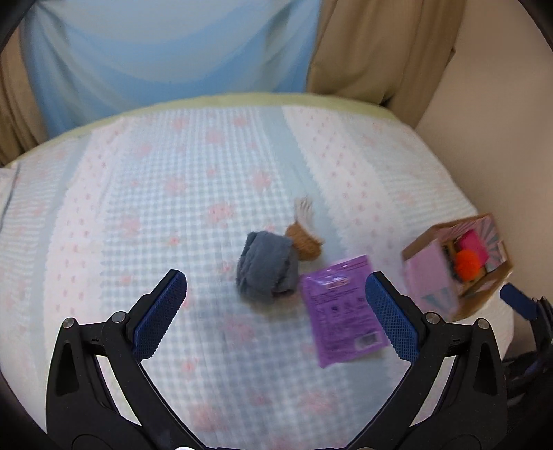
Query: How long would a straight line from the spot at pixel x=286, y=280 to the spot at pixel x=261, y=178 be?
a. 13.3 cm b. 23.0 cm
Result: b
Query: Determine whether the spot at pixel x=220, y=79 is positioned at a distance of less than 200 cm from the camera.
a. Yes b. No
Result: a
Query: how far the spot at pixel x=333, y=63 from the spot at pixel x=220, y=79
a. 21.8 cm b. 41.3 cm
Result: b
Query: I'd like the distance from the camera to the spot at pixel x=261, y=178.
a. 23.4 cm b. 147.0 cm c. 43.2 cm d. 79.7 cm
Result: c
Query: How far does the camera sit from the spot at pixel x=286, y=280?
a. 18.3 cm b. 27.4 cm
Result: b
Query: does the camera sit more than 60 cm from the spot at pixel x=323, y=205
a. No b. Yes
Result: a
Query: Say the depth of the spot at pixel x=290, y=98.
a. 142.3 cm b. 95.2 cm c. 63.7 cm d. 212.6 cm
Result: c
